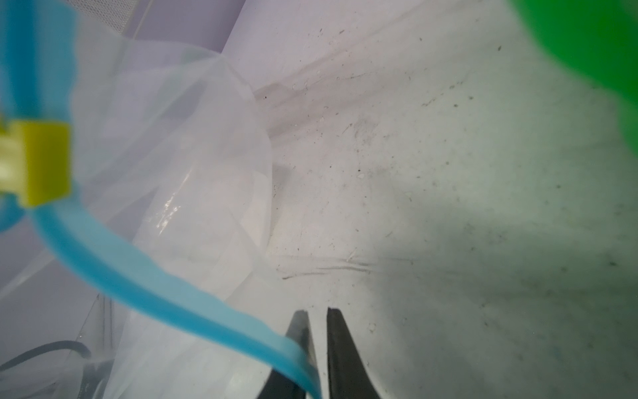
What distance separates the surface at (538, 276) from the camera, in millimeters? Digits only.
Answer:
86
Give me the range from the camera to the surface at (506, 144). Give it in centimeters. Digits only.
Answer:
10.4
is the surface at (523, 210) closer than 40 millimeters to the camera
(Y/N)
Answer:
N.
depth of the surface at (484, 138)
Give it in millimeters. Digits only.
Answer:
111
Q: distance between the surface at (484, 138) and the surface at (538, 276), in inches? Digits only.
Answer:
2.4
